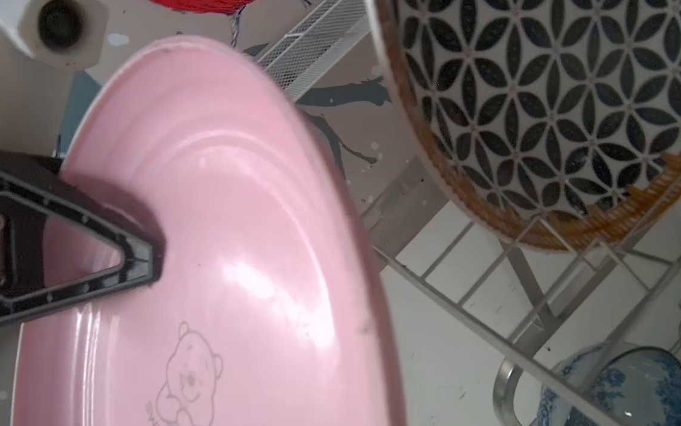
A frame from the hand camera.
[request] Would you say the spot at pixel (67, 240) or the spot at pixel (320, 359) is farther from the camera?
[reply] the spot at pixel (67, 240)
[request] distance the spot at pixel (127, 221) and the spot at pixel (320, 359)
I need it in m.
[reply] 0.106 m
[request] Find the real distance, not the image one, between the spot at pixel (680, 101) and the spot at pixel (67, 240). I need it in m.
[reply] 0.287 m
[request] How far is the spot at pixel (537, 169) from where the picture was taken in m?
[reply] 0.179 m
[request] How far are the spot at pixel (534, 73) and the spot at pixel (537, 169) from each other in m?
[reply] 0.038 m
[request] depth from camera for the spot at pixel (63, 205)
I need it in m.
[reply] 0.165 m
